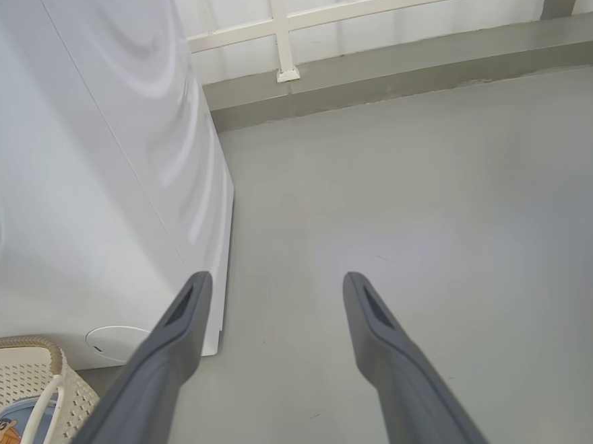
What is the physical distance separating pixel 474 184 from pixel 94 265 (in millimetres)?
641

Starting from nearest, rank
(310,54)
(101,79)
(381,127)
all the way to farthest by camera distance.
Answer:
(101,79) → (381,127) → (310,54)

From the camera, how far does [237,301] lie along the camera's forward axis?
531 millimetres

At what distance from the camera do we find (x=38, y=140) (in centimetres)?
21.5

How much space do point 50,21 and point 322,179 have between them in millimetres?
582

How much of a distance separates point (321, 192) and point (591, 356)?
47.9cm

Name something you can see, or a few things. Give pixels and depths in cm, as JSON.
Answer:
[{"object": "white railing", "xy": [281, 34], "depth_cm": 90.7}]

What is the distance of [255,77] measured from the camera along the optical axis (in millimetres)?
1062

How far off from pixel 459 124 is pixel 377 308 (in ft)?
2.78

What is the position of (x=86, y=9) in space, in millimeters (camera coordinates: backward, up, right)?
(-249, 172, -168)

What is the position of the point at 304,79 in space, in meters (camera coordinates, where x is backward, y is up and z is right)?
(-1.001, 0.424, 0.022)

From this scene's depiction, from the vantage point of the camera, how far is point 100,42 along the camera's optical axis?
0.26m

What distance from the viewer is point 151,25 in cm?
38.2

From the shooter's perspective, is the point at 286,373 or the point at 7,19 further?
the point at 286,373

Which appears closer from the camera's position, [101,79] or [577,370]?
[101,79]

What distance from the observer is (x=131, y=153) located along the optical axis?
29.3 centimetres

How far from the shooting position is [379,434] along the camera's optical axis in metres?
0.37

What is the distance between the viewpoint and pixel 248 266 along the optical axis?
0.59m
